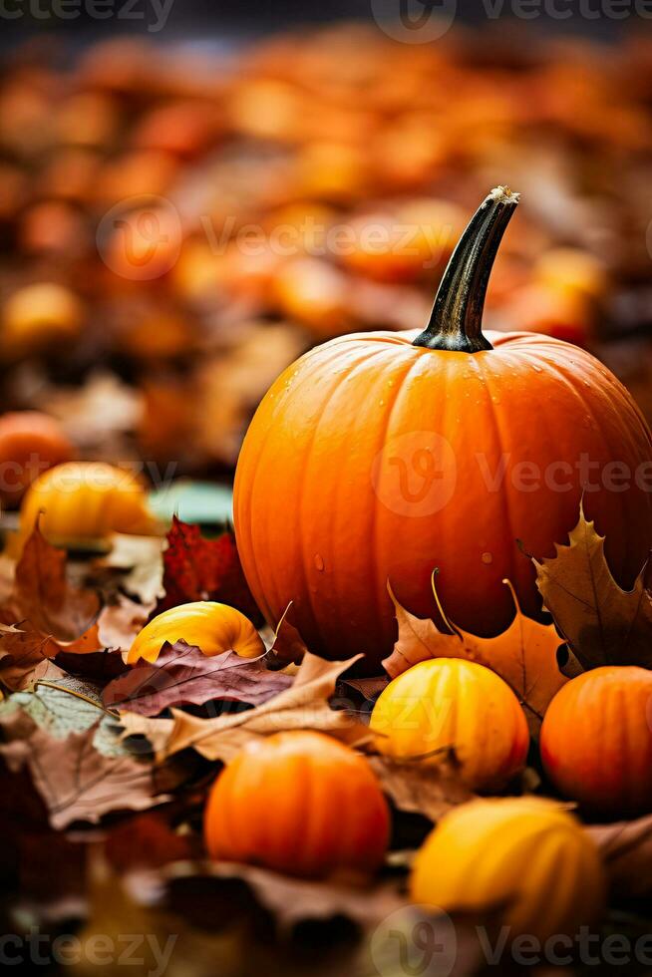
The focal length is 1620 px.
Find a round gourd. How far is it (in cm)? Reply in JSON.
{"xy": [513, 865], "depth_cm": 64.2}
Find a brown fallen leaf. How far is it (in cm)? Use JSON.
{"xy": [257, 719], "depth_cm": 75.8}
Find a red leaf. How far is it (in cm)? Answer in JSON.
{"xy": [192, 681], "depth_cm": 79.5}
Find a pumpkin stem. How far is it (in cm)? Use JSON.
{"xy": [469, 278], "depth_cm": 89.8}
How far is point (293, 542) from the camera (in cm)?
87.6
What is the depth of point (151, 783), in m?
0.741
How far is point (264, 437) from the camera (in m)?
0.899
